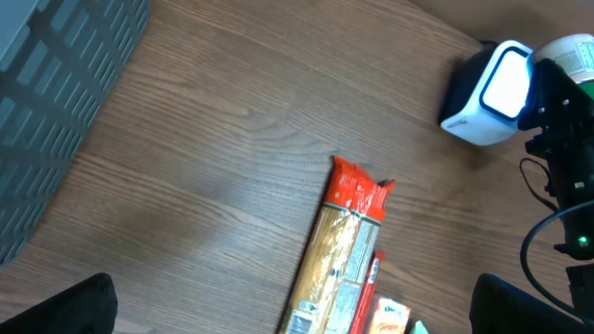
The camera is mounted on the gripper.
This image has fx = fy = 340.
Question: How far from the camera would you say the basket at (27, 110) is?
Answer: 203mm.

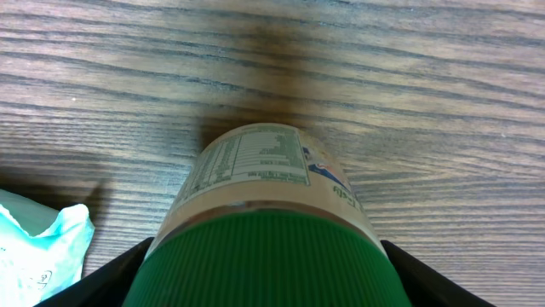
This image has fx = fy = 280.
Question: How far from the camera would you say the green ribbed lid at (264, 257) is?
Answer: 54mm.

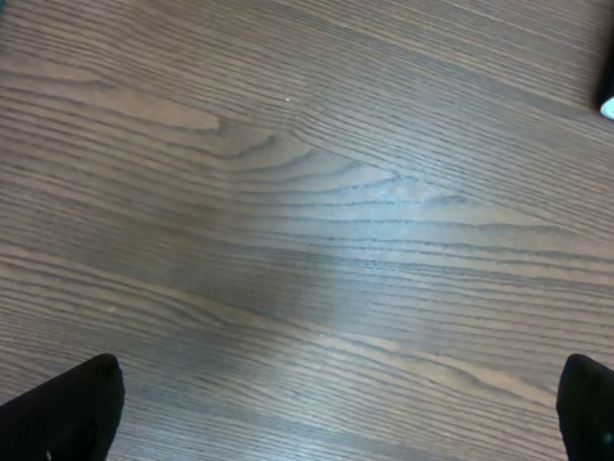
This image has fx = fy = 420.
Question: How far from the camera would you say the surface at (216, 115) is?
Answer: 294mm.

